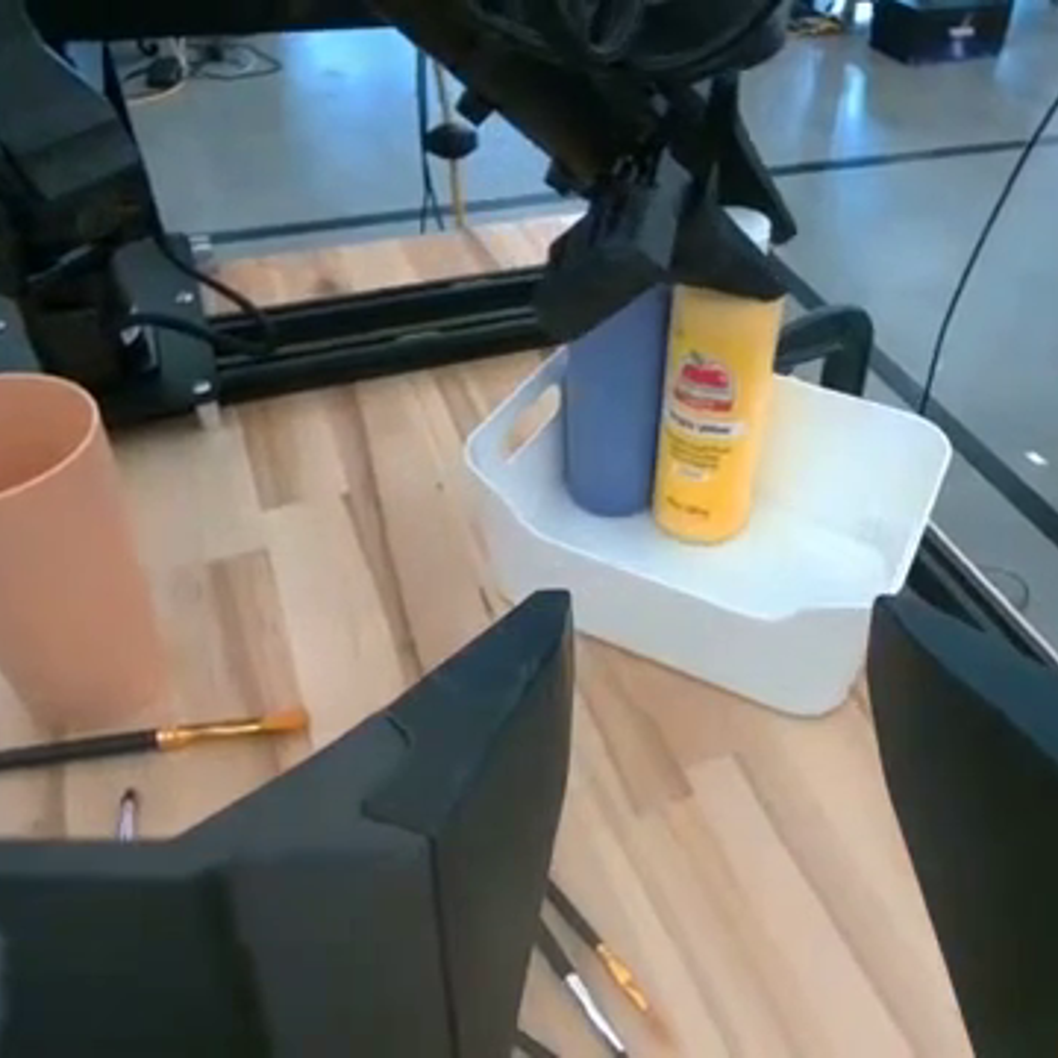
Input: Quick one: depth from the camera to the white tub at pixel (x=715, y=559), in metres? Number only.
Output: 0.486
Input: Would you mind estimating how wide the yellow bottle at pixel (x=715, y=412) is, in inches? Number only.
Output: 1.9
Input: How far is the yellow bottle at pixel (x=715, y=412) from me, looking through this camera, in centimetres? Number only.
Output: 42.7
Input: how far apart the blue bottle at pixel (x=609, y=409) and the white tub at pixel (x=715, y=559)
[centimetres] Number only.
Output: 9.8
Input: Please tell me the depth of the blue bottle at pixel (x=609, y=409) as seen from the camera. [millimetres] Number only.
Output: 442
